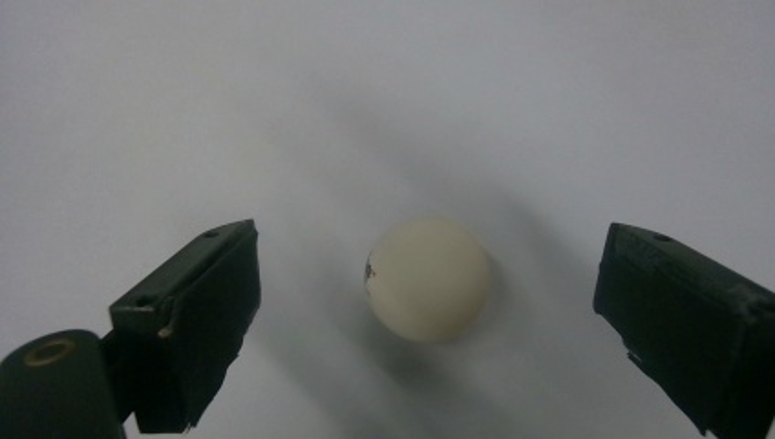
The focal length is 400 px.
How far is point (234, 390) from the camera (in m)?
0.136
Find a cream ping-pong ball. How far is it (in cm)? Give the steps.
Position in the image: (430, 278)
Edge pixels: (366, 280), (492, 280)
Span in the image = 492 - 366 = 126 px
Actual span: about 3.9 cm
Depth = focal length * actual span / span in the image = 400 * 3.9 / 126 = 12.4 cm
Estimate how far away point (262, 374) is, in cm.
13.8
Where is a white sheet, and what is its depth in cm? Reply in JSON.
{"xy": [393, 101], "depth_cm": 17.7}
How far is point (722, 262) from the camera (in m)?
0.156
